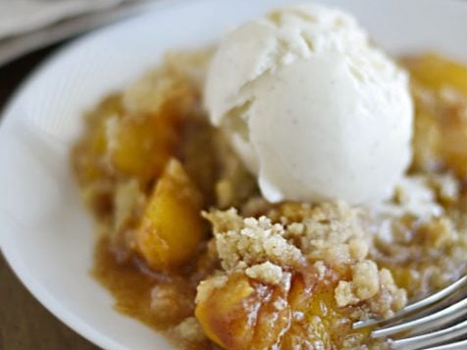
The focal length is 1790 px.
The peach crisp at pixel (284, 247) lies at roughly 19 inches from the camera.
